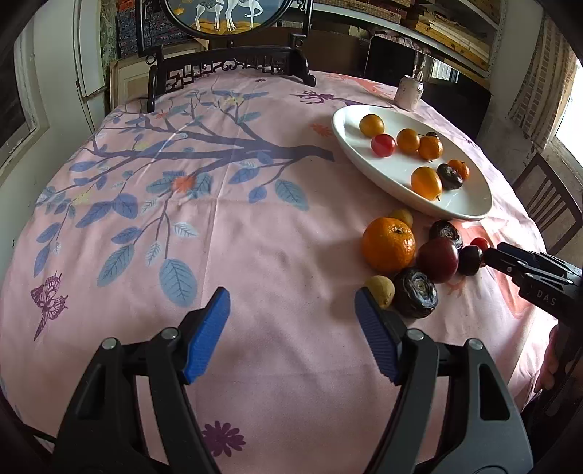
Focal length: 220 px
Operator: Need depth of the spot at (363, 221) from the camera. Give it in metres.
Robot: 0.201 metres.
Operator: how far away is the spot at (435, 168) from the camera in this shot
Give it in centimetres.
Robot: 27.7 centimetres.
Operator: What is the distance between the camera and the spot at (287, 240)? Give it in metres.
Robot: 0.180 metres.
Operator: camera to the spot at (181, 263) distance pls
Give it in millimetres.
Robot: 155 millimetres.
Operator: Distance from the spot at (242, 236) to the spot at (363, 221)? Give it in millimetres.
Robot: 109 millimetres.
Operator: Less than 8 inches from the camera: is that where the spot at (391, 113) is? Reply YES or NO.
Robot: NO.
